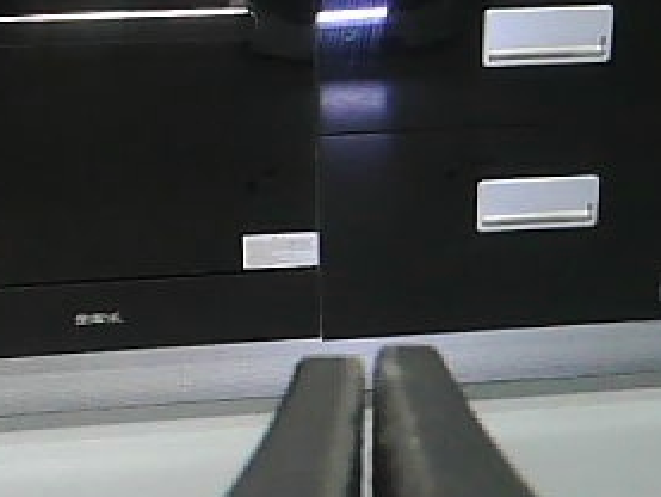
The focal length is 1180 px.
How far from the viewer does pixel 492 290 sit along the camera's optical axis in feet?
5.357

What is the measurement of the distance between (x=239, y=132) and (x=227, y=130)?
15 millimetres

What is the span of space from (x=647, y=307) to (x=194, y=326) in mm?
631

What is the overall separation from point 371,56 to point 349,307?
0.364 metres

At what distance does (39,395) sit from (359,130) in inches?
22.82

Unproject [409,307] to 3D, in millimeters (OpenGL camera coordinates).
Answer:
(108, -80, -1634)

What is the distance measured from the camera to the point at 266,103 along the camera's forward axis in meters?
1.464

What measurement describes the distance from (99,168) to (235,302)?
26.4cm

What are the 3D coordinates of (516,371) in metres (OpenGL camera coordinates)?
(0.266, -0.175, -1.710)

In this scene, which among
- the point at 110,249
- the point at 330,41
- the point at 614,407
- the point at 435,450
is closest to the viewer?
the point at 435,450

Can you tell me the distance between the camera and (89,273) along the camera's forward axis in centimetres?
155.7

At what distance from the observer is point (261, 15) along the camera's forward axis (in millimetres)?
1405

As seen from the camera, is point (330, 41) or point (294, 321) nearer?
point (330, 41)

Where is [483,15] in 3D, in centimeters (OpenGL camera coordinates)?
(18.8, 28.6, -143.3)

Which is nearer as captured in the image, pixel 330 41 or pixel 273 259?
pixel 330 41

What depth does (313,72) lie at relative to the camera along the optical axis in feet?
4.757

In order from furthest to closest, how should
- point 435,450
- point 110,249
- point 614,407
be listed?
point 614,407, point 110,249, point 435,450

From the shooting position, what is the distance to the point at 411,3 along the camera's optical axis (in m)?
1.418

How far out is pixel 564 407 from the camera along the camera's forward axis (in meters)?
1.680

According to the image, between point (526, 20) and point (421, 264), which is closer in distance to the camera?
point (526, 20)

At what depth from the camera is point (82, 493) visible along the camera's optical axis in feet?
5.074

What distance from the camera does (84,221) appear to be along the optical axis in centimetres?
151.7

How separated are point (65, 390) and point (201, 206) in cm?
34.3
